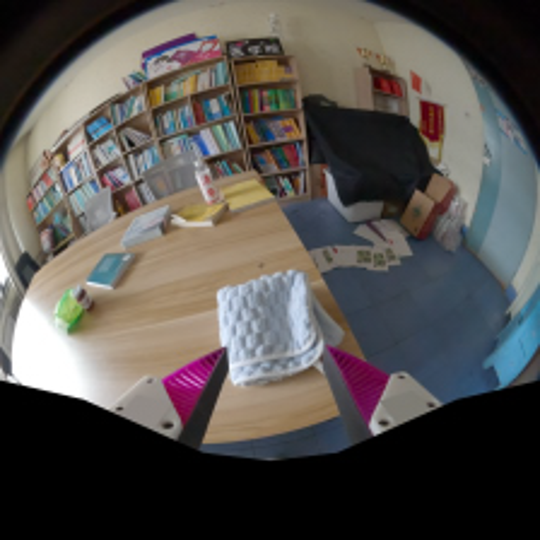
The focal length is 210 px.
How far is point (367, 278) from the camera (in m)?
1.38
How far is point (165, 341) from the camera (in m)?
0.42
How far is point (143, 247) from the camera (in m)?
0.73
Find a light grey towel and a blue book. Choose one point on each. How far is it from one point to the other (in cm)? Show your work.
Light grey towel: at (273, 326), depth ≈ 34.8 cm
Blue book: at (107, 273), depth ≈ 62.7 cm
Difference in the image plane ≈ 63.6 cm
Depth difference = 62.7 - 34.8 = 27.9 cm
Distance = √(difference in the image plane² + depth difference²) = √(63.6² + 27.9²) = 69.5 cm
